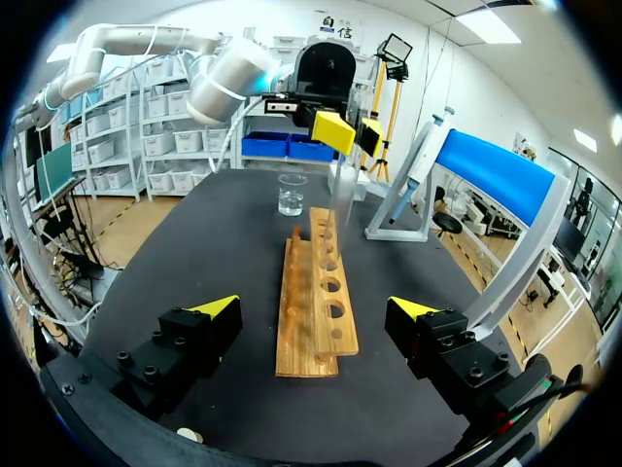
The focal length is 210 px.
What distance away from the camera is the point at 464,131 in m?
2.15

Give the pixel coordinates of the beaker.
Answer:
[293,195]

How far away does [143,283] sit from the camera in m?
0.24

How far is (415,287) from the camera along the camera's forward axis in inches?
12.72

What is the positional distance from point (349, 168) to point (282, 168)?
2.08 m

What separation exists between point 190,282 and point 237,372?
6.35 inches

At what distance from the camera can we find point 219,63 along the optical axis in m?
0.17

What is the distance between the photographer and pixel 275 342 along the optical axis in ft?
0.72

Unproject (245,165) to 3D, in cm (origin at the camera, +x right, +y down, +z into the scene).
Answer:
(-74.9, -66.1, 204.9)

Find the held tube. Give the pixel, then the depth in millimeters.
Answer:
[340,190], 174 millimeters

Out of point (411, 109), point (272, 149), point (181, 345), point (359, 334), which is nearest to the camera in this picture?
point (181, 345)

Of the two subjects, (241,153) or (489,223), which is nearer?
(241,153)

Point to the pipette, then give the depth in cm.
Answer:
[417,175], 29.7 cm

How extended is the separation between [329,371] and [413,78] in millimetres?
2808

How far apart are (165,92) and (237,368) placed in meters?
2.88

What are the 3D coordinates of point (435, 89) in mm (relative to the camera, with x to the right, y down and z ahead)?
(1564, -1779, 1866)

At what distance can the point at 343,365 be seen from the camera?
0.20 metres

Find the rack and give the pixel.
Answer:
(313, 322)

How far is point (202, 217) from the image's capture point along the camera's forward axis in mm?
422

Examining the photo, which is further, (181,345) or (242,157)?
(242,157)

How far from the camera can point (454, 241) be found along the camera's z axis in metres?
2.03
